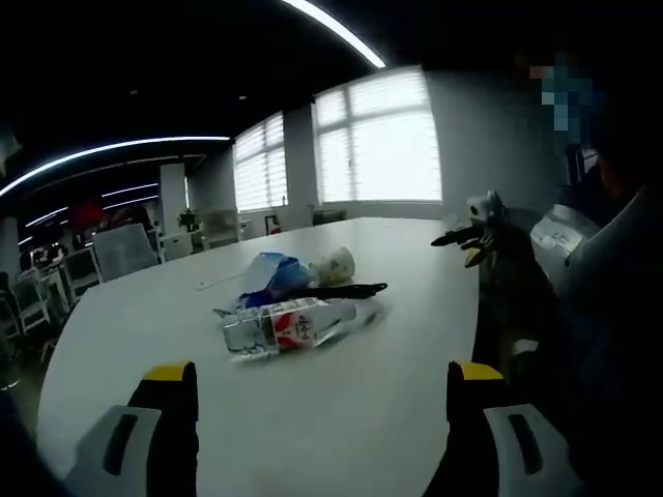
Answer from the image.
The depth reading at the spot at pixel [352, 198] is 10 feet.
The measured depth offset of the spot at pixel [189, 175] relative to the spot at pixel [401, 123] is 11 feet.
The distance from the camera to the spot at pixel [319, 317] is 1 foot.
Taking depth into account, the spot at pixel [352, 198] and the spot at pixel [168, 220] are 16 feet apart.
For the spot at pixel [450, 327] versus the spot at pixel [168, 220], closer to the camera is the spot at pixel [450, 327].
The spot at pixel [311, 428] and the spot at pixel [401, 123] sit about 9 feet from each other.
